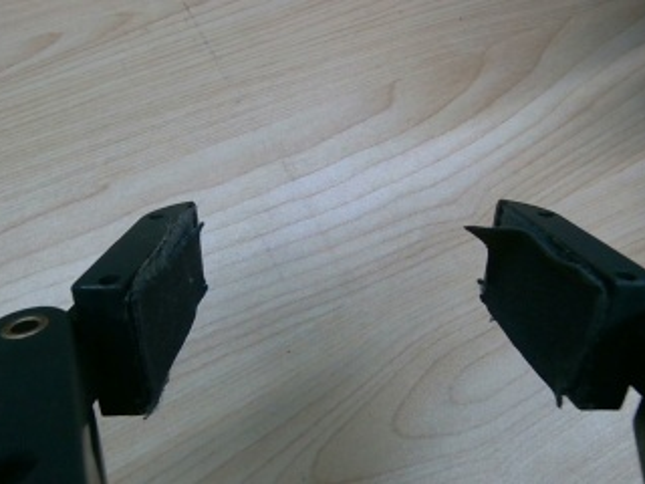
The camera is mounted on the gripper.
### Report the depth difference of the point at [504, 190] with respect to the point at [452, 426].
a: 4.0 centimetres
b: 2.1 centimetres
a

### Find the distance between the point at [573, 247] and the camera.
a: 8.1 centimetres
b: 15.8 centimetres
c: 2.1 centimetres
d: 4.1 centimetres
a

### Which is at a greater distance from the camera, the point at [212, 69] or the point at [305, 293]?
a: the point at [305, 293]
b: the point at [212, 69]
b

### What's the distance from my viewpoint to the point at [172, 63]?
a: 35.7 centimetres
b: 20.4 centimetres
b

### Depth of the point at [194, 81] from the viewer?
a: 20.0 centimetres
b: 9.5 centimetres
a

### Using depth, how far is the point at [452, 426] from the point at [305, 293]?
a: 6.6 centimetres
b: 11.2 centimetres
a

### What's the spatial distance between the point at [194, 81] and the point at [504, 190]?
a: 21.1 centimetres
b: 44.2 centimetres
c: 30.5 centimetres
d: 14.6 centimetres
d

